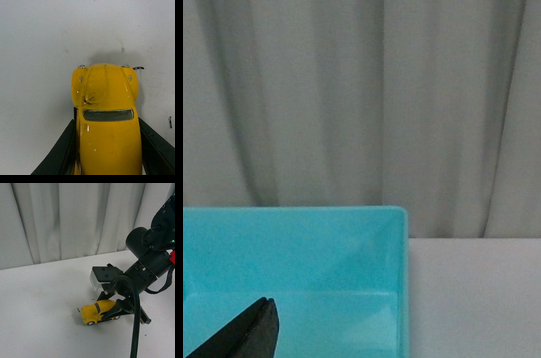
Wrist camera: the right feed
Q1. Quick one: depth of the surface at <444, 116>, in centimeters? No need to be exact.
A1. Close to 47 cm.

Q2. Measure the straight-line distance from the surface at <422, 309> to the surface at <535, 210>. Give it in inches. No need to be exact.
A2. Just about 8 in.

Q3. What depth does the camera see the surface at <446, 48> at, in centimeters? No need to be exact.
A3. The camera is 43 cm from the surface at <446, 48>.

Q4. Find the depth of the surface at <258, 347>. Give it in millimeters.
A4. 89 mm or so.

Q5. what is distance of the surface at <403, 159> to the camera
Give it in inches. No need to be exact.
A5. Depth: 20 in.

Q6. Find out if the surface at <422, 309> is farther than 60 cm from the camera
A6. Nope

